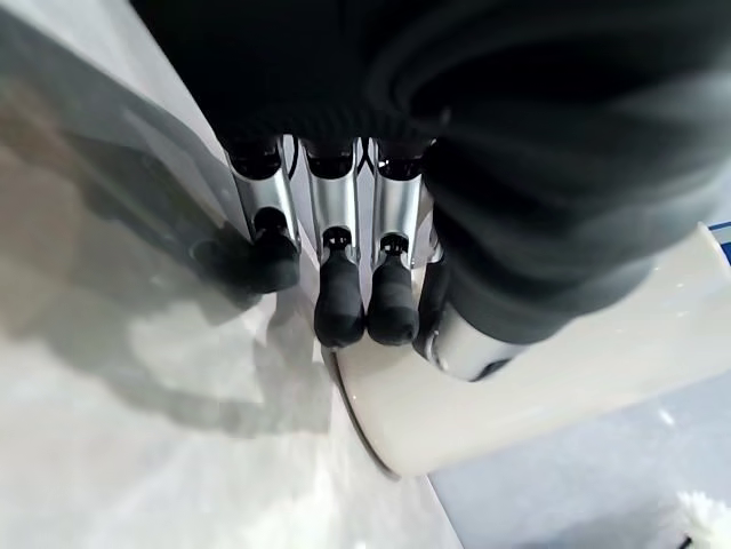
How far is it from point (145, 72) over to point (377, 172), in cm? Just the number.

9

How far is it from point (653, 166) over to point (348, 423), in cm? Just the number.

16

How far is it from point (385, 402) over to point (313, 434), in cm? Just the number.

5

